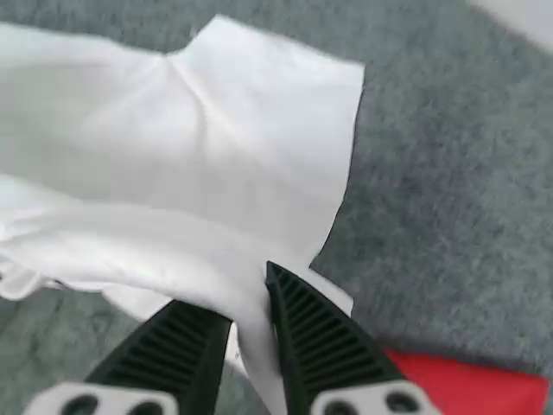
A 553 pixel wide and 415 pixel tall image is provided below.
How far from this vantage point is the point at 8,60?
0.686ft

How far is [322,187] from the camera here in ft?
0.866

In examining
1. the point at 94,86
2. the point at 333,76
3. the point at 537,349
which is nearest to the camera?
the point at 94,86

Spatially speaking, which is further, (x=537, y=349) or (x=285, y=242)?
(x=537, y=349)

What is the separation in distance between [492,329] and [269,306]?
0.242 meters

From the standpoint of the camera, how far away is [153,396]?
0.242 ft

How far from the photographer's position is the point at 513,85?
297 mm

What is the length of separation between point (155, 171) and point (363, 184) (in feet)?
0.452

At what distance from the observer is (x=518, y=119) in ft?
0.974

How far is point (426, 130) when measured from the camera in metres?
0.281

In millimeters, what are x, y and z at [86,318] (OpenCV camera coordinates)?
(-119, 66, 235)

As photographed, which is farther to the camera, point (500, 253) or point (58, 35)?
point (500, 253)

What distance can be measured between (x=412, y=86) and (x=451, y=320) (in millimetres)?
172

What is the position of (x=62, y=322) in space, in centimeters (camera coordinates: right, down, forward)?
(-13.2, 6.8, 23.2)

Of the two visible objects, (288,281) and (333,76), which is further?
(333,76)

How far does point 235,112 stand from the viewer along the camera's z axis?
0.773 feet

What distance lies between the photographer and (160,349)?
0.301 ft

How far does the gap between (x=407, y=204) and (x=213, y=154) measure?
0.462ft

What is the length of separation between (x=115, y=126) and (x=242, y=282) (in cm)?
14.4

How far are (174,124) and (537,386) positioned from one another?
0.307 m

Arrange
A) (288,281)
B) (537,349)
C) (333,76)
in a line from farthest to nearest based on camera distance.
(537,349)
(333,76)
(288,281)

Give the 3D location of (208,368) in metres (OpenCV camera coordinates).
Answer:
(-0.018, 0.038, 0.093)

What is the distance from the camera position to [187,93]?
0.229m
